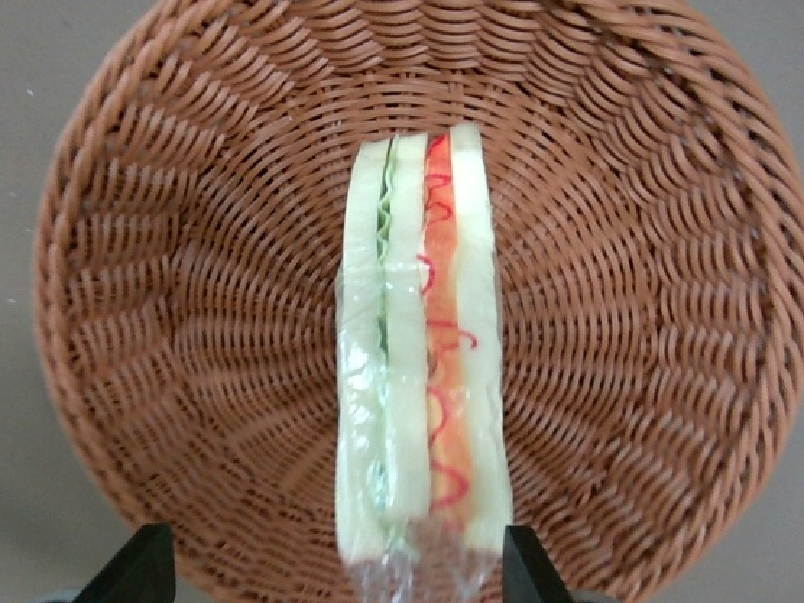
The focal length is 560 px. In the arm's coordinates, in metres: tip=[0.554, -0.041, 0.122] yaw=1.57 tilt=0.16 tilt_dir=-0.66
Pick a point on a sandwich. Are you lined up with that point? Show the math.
Sandwich: pixel (422, 362)
Where the gripper would land: (342, 534)
Offset right in the image: about 0.023 m
Offset up in the image: about 0.047 m
Image right, in the arm's axes = (cos(yaw), sin(yaw)) = (cos(1.57), sin(1.57)) = (0.001, 1.000)
Image up, in the arm's axes = (-sin(yaw), cos(yaw)) = (-1.000, 0.001)
Move = offset right * image right + offset up * image up = 0.023 * (0.001, 1.000) + 0.047 * (-1.000, 0.001) = (-0.047, 0.023) m
Target = tip + move = (0.554, -0.041) + (-0.047, 0.023) = (0.507, -0.018) m
Distance to move = sqrt((-0.047)^2 + 0.023^2) = 0.052 m
Lined up (within 0.02 m)? 0.052 >= 0.02, so no
